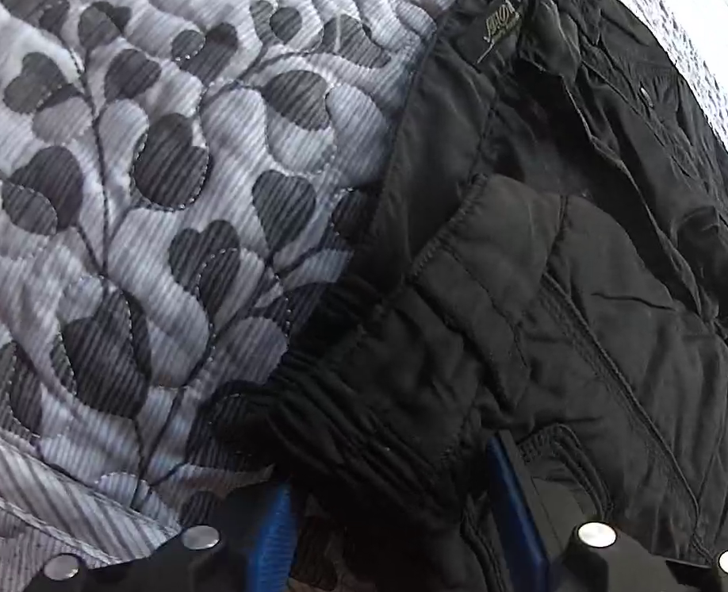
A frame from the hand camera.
Depth of the surface at x=691, y=328 from the viewer (cm)?
21.4 centimeters.
Distance of the surface at x=35, y=109 from the lens (cm)?
9.5 centimeters.
is the camera less than 20 centimeters away from the surface at x=77, y=455
True or false?
True.
What's the camera's distance to the surface at x=209, y=234 (cm)?
11.5 centimeters.
What is the Euclidean distance between the surface at x=35, y=109 and the surface at x=595, y=55 (cm)?
24.6 centimeters.
What is the distance between the camera and the surface at x=480, y=220 (cm)?
12.6 centimeters.
Range to the surface at x=595, y=55 (cm)?
21.1 centimeters.
The surface at x=122, y=447 is how far from the camera (cm)?
10.1 centimeters.
